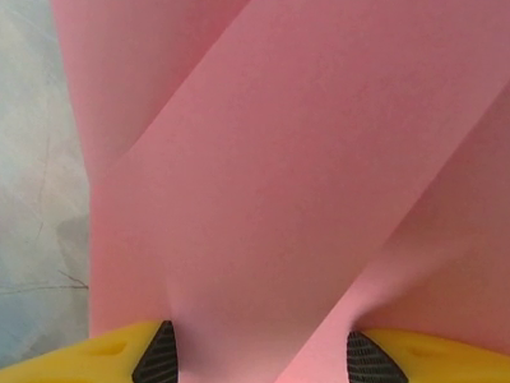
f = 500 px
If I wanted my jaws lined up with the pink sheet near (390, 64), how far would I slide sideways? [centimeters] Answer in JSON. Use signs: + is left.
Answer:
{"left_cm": -1.4}
